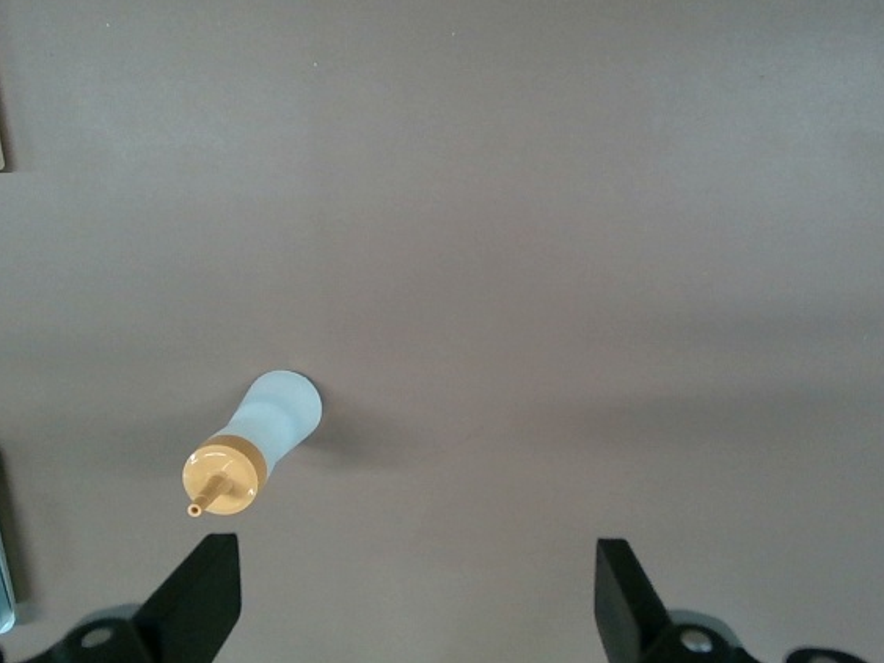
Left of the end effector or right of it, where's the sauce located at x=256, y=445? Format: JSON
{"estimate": "left"}

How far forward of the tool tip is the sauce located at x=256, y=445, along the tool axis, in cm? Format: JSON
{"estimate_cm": 26.3}

